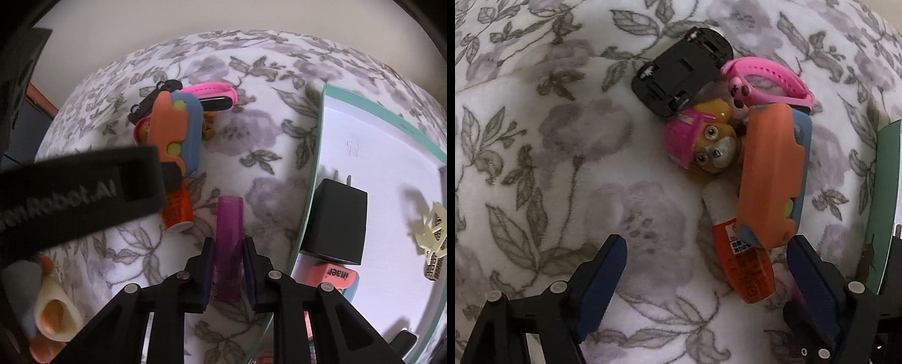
Q: What's the distance from my viewpoint to the pink wristband @ (769, 80)? (Unit: mm)
A: approx. 165 mm
Q: Which object has the greater depth, the spot at (627, 10) or the orange glue tube @ (750, 270)?
A: the spot at (627, 10)
Q: i need the depth for the spot at (719, 244)
(Unit: mm)
A: approx. 132 mm
Q: Which has the larger depth value, the spot at (590, 159) or the spot at (857, 49)?
A: the spot at (857, 49)
